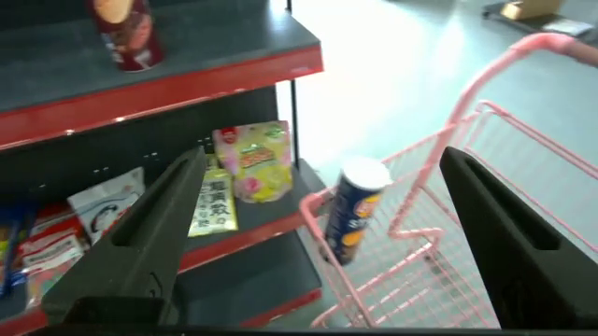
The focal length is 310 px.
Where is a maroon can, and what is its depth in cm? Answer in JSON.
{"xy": [123, 15], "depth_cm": 36.8}
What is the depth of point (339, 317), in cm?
102.3
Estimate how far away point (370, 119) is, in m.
1.86
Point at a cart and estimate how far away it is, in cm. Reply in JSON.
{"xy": [409, 285], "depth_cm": 110.0}
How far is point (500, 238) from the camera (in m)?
0.08
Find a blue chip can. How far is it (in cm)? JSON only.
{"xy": [364, 180], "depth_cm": 43.0}
